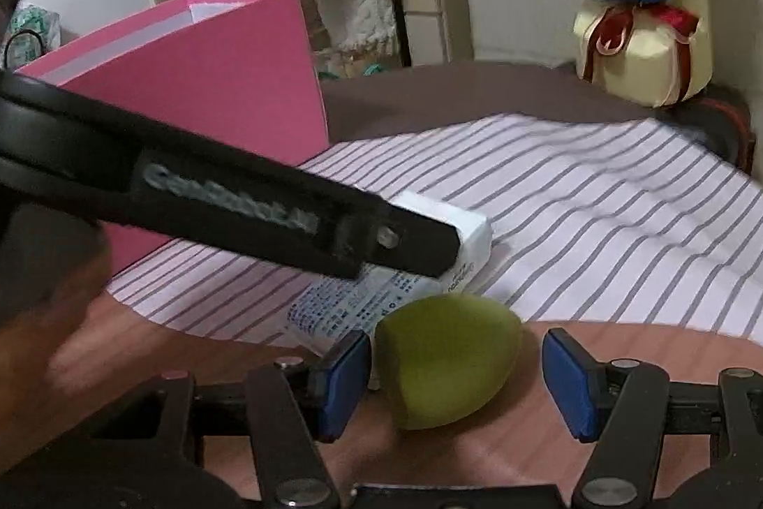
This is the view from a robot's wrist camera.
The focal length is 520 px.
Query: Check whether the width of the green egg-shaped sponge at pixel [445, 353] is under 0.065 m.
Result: yes
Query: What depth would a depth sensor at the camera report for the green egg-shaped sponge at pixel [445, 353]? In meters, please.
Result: 0.148
